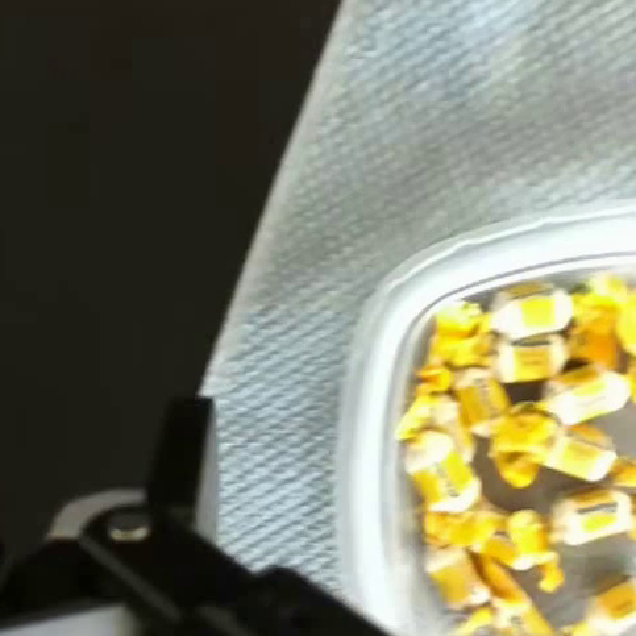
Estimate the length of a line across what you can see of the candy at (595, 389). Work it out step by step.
Actual span: about 2.8 cm
Opposite edges: (543, 407), (626, 379)
Span in pixels = sqrt((626 - 543)^2 + (407 - 379)^2) = 88 px
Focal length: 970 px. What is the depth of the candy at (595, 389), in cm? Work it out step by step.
Depth = focal length * actual span / span in pixels = 970 * 2.8 / 88 = 30.9 cm
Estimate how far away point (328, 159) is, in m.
0.328
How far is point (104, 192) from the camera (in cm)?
34.2
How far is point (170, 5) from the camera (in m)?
0.334
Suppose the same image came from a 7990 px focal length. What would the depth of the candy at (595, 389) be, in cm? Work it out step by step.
Depth = focal length * actual span / span in pixels = 7990 * 2.8 / 88 = 254.2 cm
